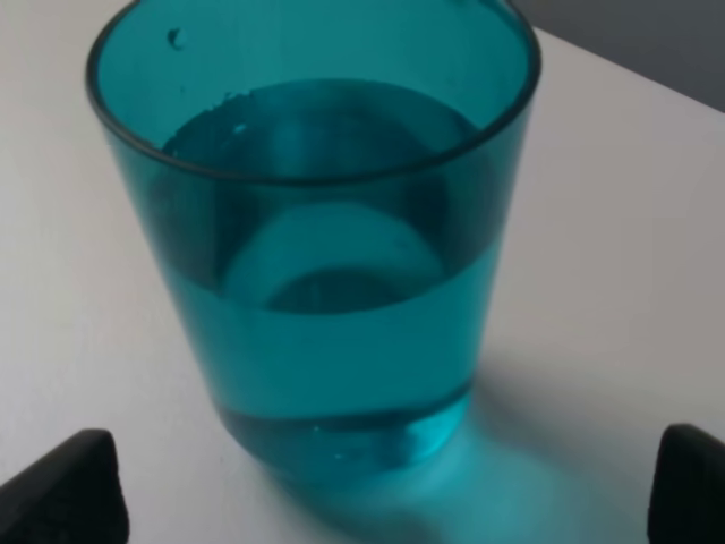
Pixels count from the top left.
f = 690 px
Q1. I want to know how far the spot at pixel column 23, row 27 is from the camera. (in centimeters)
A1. approximately 31.9 centimeters

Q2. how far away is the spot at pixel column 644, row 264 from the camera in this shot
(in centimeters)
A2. approximately 22.3 centimeters

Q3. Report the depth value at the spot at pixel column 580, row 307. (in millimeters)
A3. approximately 212 millimeters

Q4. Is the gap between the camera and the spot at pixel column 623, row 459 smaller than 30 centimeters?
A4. yes

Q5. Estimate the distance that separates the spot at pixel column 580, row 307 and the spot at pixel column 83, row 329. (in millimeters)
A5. approximately 151 millimeters

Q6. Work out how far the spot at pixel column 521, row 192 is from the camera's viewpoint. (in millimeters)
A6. approximately 247 millimeters

